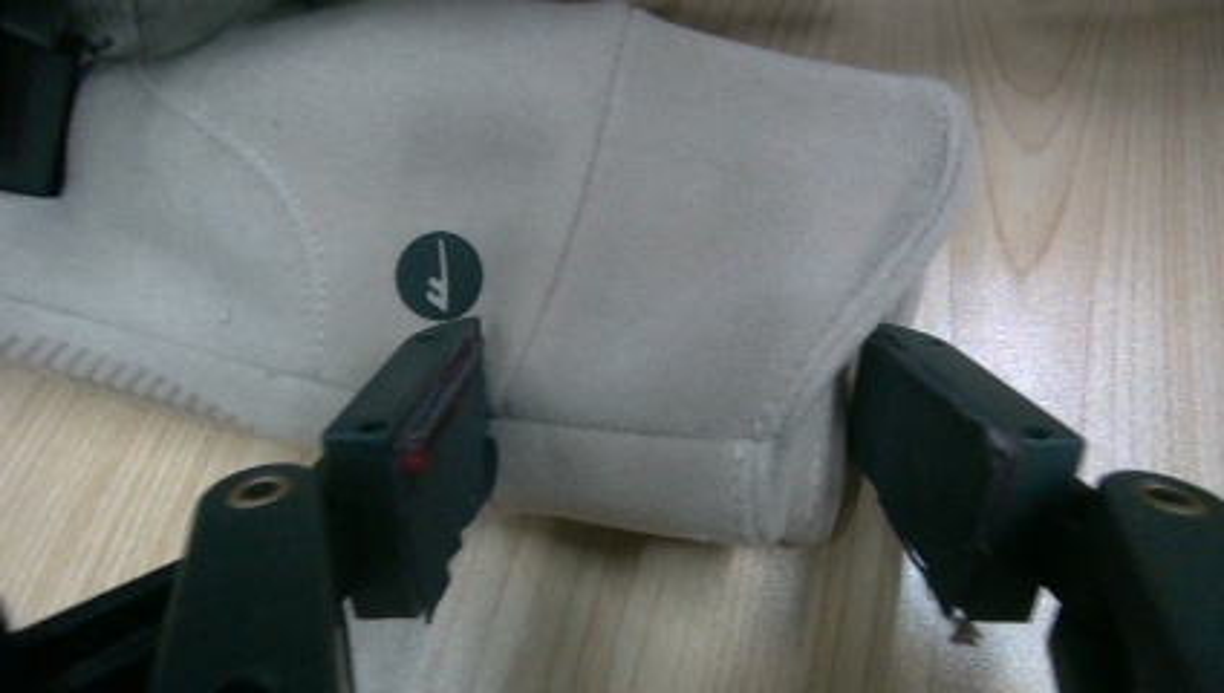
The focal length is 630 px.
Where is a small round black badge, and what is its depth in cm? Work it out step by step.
Pixel: (440, 272)
Edges: (396, 275), (480, 275)
Span in pixels = 480 - 396 = 84 px
Actual span ≈ 1.4 cm
Depth = focal length * actual span / span in pixels = 630 * 1.4 / 84 = 10.5 cm
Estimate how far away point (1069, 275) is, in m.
0.116
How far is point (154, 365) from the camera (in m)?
0.104
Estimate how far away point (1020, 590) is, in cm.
6.6
